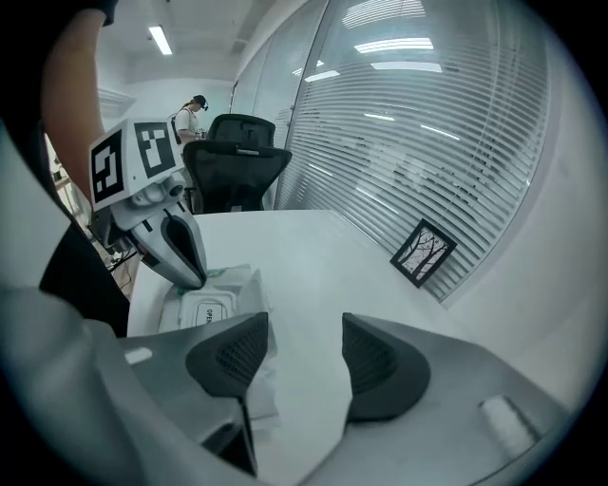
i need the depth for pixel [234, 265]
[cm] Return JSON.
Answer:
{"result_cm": 25.4}
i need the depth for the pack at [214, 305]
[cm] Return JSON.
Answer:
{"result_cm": 14.8}
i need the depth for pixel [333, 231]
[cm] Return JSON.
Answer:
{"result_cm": 47.1}
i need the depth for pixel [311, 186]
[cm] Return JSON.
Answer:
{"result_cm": 76.7}
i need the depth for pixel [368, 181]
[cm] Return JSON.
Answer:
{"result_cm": 49.4}
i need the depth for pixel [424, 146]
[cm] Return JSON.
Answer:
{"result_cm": 30.9}
